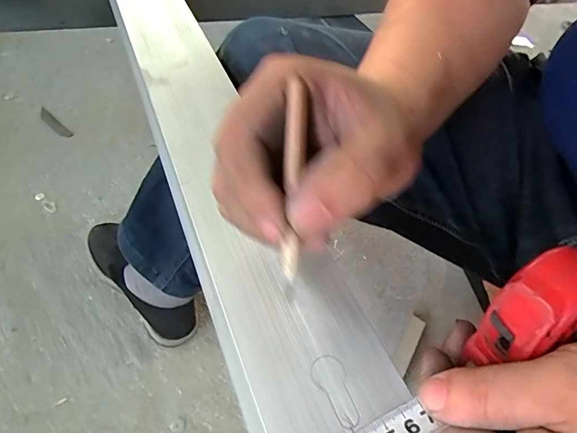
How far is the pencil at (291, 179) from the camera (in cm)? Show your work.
Edges: (298, 78), (287, 298)
Real span across the line of sight ≈ 8.4 cm
Span in the image = √((298 − 287)² + (298 − 78)²) = 220 px
Focal length ≈ 420 px
Depth = focal length × real span / span in the image = 420 × 8.4 / 220 = 16.0 cm
